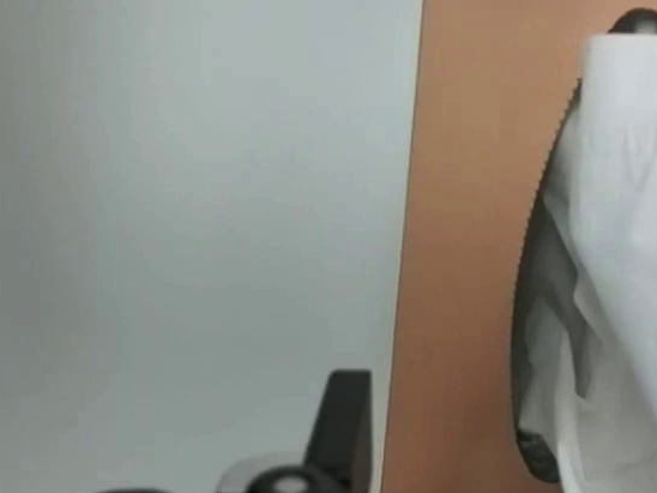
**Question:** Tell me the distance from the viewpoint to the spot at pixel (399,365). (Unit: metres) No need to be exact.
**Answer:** 0.29

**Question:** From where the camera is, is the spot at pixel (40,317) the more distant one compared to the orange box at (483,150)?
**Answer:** Yep

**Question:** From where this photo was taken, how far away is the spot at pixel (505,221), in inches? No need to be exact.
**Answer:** 10

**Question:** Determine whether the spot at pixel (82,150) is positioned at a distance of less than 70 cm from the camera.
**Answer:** Yep

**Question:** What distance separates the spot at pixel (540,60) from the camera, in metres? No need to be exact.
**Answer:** 0.24

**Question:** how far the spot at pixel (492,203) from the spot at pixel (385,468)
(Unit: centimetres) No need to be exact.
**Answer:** 11

